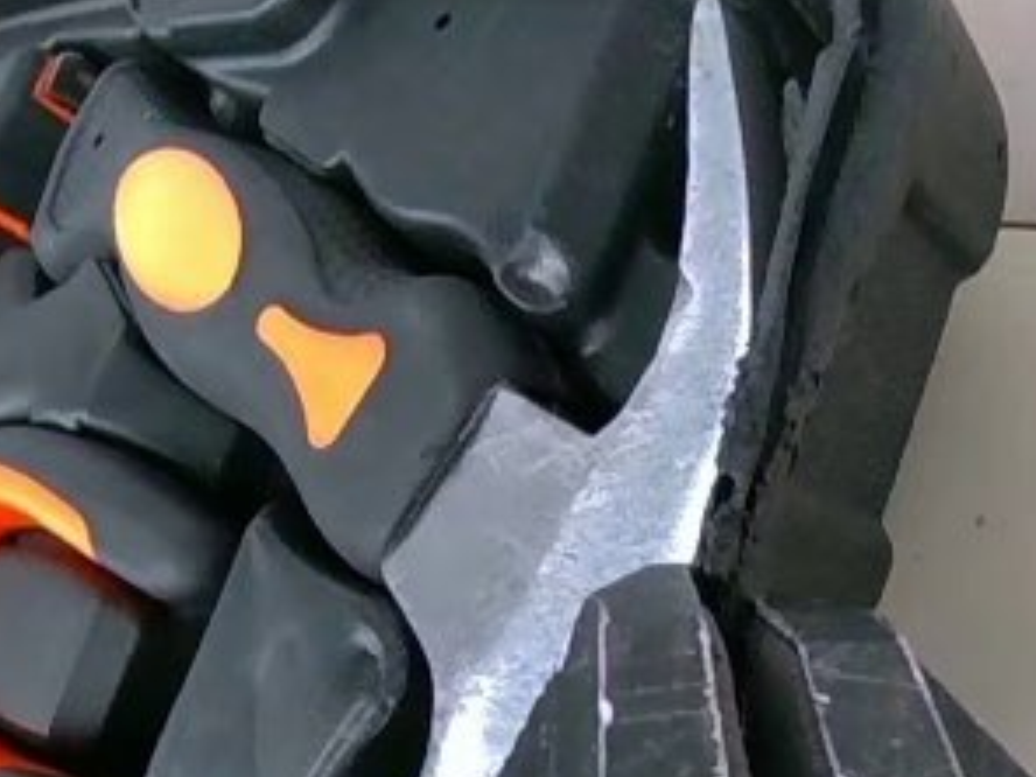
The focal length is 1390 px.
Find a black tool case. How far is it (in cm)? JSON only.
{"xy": [460, 40], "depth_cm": 16.0}
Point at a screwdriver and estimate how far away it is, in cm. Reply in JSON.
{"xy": [281, 302], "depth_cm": 15.9}
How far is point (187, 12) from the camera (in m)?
0.190
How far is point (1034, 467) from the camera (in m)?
0.139
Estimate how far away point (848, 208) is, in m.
0.114
